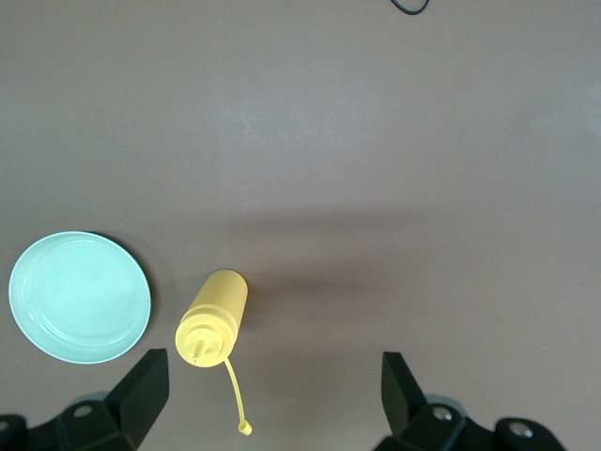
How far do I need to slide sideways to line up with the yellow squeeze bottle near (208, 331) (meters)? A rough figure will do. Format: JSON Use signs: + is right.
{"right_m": -0.09}

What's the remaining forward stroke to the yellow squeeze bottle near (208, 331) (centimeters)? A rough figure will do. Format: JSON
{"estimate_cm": 21}

